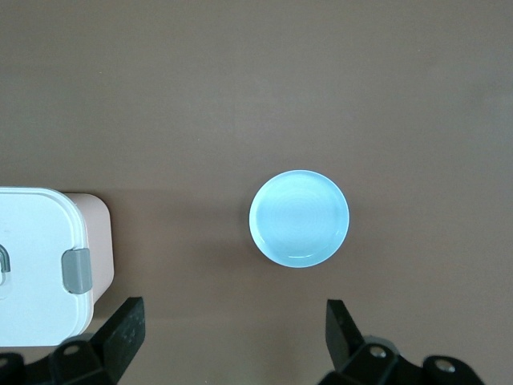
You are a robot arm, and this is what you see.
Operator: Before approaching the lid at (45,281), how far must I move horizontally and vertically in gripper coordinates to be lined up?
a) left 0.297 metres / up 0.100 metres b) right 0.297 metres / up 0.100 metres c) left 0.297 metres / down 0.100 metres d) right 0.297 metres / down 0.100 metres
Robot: c
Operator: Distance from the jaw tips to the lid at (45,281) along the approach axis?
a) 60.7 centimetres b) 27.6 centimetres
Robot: b
